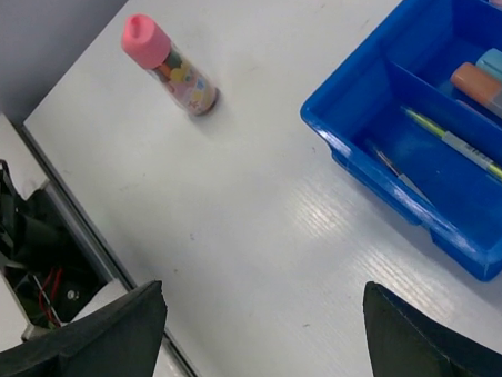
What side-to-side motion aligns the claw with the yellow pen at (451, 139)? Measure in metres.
Estimate: 0.154 m to the right.
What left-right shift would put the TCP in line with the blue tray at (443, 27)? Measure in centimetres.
15.4 cm to the right, more or less.
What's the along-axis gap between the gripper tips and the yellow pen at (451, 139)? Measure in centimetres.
It's 22.8 cm.
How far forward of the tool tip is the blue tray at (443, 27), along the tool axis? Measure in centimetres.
Still 32.2 cm.
